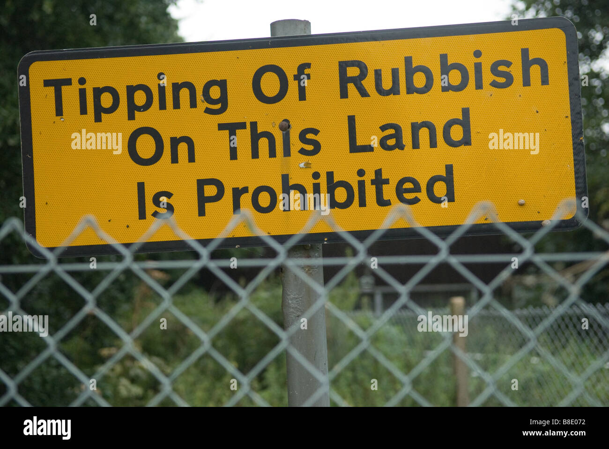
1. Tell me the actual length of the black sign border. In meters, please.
about 1.01 meters
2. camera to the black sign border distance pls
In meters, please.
about 1.49 meters
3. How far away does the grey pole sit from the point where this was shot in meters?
about 1.45 meters
